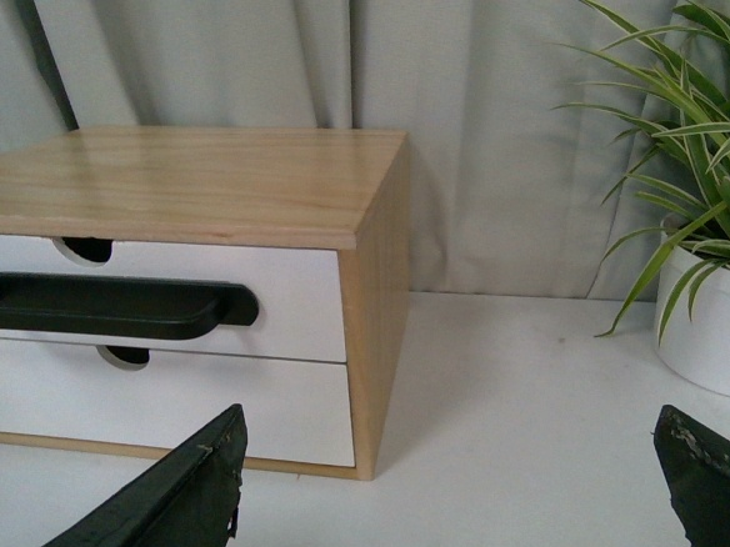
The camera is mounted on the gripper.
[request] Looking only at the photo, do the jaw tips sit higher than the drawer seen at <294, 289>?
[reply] No.
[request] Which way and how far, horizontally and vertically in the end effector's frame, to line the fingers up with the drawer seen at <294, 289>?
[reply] Move 0.071 m to the left and 0.069 m down.
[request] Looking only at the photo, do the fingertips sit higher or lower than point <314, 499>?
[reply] The fingertips are higher in the photo.
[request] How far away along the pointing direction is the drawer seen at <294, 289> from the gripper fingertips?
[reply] 0.183 m forward.
